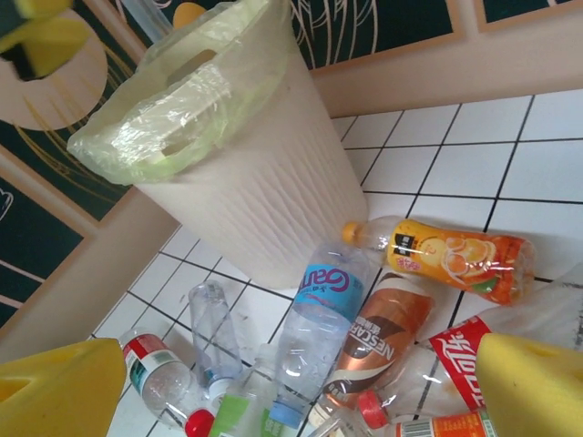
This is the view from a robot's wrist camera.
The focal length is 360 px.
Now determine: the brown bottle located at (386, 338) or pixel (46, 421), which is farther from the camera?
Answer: the brown bottle located at (386, 338)
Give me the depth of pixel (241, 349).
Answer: 0.479 m
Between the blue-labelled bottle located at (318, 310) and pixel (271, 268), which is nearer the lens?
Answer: the blue-labelled bottle located at (318, 310)
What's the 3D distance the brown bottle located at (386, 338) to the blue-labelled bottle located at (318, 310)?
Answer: 0.075 m
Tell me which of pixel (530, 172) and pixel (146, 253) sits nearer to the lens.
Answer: pixel (530, 172)
